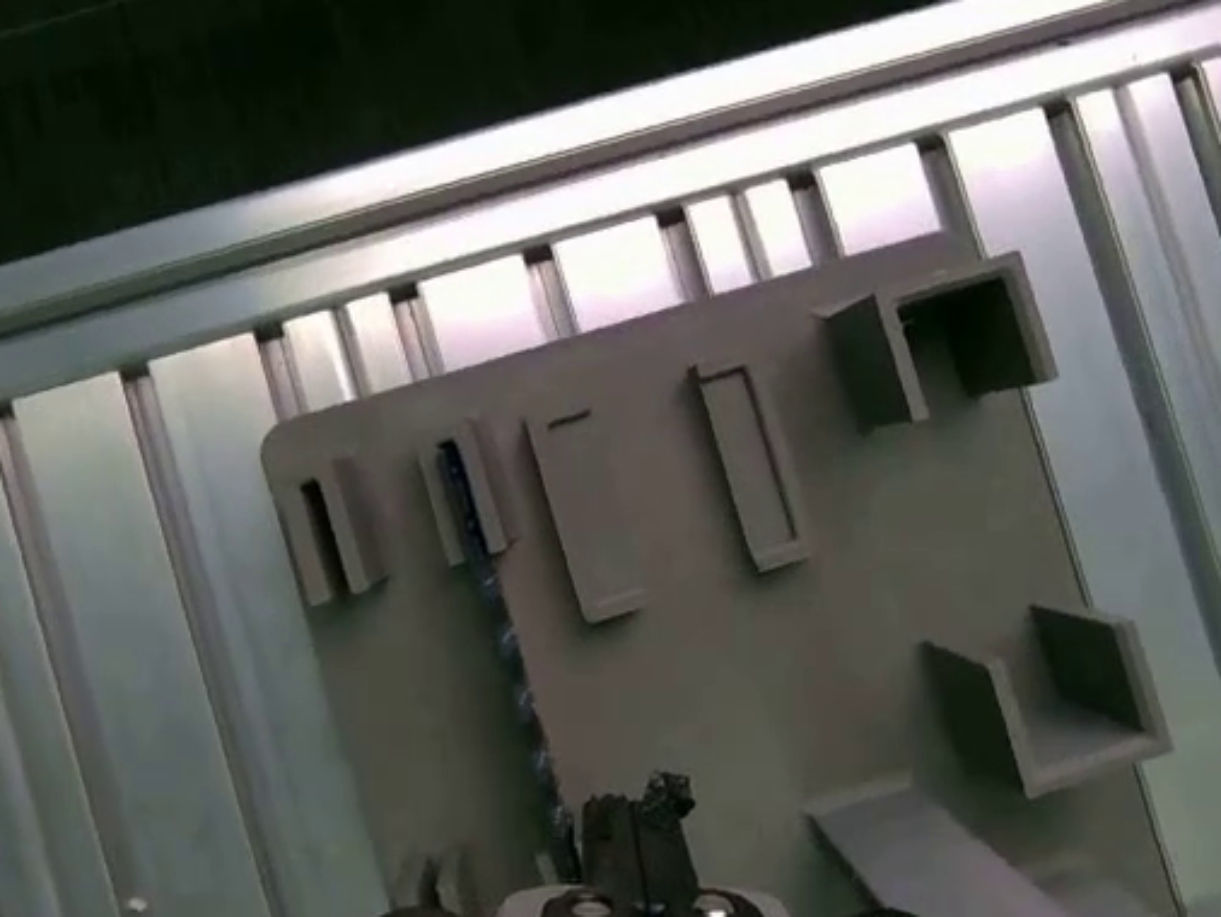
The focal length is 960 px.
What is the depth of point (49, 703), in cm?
26.2
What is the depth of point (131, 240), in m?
0.27
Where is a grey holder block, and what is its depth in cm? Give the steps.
Location: (1048, 729)
Opposite edges: (949, 730), (1144, 665)
Apparent size = sqrt((1144 - 949)^2 + (730 - 665)^2) = 206 px
Physical size: about 5.2 cm
Distance from the camera = focal length * physical size / apparent size = 960 * 5.2 / 206 = 24.2 cm
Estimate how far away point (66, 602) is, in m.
0.26
